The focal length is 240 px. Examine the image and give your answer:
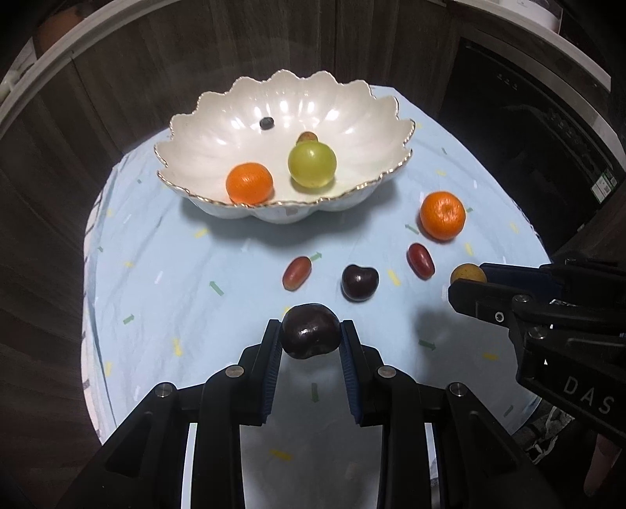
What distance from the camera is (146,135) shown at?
42.6 cm

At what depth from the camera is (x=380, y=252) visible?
214 mm

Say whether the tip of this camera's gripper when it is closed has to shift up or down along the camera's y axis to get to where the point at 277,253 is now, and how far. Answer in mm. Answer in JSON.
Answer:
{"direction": "up", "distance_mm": 47}

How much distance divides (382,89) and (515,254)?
0.376 meters

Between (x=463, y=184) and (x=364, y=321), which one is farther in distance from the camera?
(x=463, y=184)

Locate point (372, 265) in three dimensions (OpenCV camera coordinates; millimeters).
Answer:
(55, -1, 209)

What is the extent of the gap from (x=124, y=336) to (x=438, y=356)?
28.6 centimetres

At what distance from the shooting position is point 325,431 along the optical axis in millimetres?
146

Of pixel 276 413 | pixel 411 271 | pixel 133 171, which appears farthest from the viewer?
pixel 133 171

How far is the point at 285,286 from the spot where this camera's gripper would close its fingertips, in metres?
0.071

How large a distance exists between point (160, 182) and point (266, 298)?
0.230 metres

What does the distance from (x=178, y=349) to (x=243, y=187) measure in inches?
6.10

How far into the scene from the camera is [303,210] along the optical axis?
17.2 cm

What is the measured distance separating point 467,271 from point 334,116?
28.9cm

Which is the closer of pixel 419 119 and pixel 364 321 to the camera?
pixel 364 321

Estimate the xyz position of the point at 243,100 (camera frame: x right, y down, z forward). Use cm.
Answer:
(-9.8, -24.2, 28.3)

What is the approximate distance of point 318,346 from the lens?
0.107 m

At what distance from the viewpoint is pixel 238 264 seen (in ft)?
0.690

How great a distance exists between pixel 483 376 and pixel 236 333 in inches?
8.56

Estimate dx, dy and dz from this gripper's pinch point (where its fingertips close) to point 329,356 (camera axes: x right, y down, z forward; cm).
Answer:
(1.5, 3.3, 4.3)

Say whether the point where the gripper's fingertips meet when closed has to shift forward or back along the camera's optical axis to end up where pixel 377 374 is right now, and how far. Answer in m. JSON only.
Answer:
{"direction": "back", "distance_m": 0.053}

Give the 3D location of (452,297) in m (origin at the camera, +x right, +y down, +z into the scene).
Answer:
(0.077, 0.017, 0.114)

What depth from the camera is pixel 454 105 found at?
0.557 meters

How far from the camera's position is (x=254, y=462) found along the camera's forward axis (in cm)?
13.4

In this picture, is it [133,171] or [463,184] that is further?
[133,171]

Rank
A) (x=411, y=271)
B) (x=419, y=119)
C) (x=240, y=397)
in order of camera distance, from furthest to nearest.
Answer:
(x=419, y=119) → (x=411, y=271) → (x=240, y=397)

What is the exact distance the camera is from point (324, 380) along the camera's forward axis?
0.165 metres
